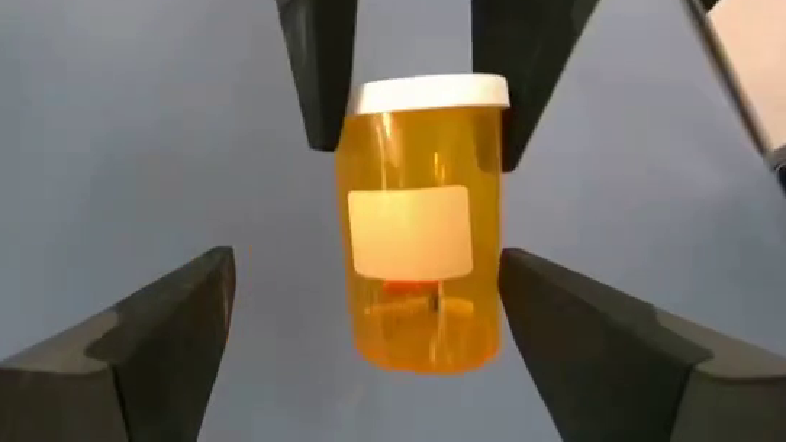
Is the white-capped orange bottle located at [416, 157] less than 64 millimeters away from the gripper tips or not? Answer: yep
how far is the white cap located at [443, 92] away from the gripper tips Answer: ~1.7 inches
